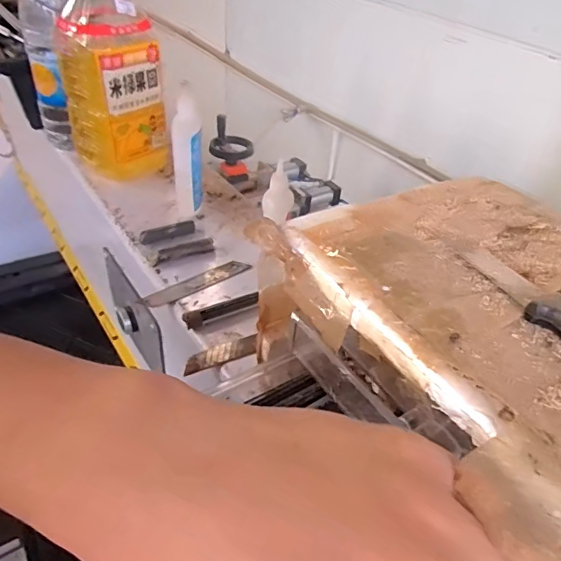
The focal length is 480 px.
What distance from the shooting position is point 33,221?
1.146 metres

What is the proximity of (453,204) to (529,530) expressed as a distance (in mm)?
190

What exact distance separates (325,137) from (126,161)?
1744mm

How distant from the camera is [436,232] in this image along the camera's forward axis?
255mm

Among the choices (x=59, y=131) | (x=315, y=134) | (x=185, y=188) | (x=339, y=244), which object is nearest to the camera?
(x=339, y=244)

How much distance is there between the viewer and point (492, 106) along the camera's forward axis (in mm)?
1559

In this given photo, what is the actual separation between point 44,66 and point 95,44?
12.9 centimetres

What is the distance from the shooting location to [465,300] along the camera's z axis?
21.1cm

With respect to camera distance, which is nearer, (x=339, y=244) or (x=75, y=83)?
(x=339, y=244)

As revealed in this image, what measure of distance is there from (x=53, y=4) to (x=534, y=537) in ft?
1.994

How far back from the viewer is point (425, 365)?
0.184 meters

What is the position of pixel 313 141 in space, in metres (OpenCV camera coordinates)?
(0.154, -0.629, 2.180)

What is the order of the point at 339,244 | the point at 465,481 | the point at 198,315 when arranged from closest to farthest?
the point at 465,481 < the point at 339,244 < the point at 198,315

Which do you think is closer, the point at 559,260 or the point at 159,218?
the point at 559,260

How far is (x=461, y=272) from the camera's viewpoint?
0.230 m

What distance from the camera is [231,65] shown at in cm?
266.1

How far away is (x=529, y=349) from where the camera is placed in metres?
0.191

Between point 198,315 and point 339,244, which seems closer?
point 339,244

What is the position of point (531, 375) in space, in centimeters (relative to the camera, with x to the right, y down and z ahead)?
(9.6, 3.7, 17.7)

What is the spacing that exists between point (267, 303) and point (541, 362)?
0.529ft

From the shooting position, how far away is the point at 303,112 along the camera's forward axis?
2152 mm

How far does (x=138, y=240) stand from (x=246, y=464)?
1.174ft

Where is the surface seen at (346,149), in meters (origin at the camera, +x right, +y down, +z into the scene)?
(0.281, -0.550, 2.007)
